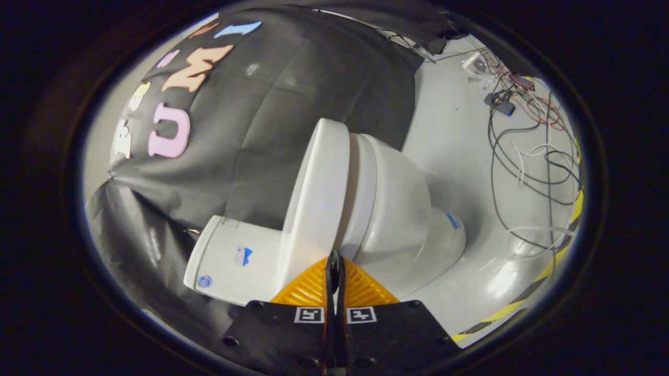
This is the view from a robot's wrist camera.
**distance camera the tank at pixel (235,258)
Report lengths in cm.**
38.0 cm

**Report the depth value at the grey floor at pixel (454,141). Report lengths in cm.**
44.7 cm

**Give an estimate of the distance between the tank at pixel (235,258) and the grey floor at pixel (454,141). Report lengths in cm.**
78.7 cm

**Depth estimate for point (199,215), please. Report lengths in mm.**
635 mm

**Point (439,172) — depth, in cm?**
49.5 cm

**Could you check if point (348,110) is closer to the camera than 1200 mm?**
yes

